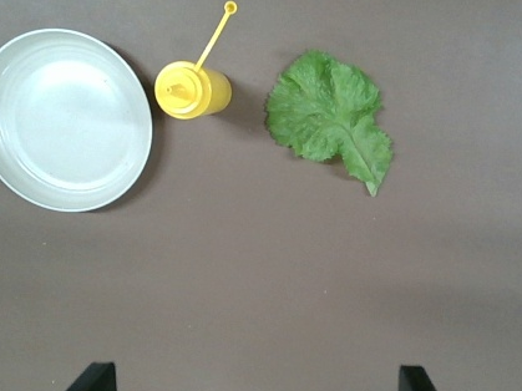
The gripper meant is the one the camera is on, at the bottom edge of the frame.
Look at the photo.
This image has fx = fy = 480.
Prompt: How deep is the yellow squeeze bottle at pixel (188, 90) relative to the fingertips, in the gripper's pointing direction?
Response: 24.0 cm

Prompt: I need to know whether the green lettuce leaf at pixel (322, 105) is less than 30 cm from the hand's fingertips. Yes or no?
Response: no

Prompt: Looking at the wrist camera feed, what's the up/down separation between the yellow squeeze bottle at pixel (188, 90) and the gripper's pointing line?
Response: 12.2 cm up

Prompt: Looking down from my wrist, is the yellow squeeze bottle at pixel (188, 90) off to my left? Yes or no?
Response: yes

